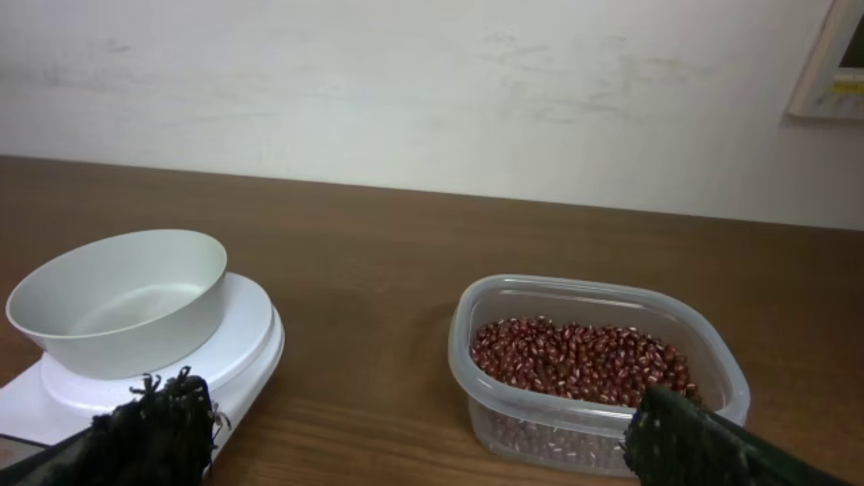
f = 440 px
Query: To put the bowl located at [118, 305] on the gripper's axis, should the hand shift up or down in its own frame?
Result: down
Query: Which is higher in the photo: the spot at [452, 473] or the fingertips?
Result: the fingertips
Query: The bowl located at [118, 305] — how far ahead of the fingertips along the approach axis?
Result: about 19.6 centimeters
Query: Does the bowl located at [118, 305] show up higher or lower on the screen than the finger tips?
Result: higher
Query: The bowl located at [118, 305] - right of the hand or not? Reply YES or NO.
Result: NO
